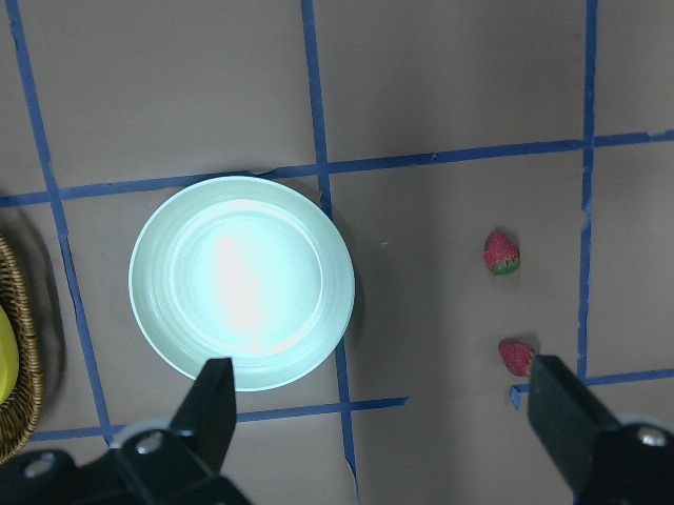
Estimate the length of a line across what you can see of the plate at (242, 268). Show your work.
Real size ≈ 19.9 cm
Edges: (133, 254), (351, 311)
Size in pixels = √((351 − 133)² + (311 − 254)²) = 225 px
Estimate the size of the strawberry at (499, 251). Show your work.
Real size ≈ 3.9 cm
Edges: (491, 235), (510, 272)
Size in pixels = √((510 − 491)² + (272 − 235)²) = 42 px
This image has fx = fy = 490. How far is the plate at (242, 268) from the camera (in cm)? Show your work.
Depth = focal length × real size / size in pixels = 490 × 19.9 / 225 = 43.3 cm
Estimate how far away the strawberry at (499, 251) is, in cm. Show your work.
Depth = focal length × real size / size in pixels = 490 × 3.9 / 42 = 45.5 cm
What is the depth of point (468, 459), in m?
0.51
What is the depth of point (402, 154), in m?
0.44
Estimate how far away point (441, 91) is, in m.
0.43
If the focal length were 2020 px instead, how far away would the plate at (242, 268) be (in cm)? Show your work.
Depth = focal length × real size / size in pixels = 2020 × 19.9 / 225 = 178.7 cm
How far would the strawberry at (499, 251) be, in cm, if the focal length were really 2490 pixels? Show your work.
Depth = focal length × real size / size in pixels = 2490 × 3.9 / 42 = 231.2 cm
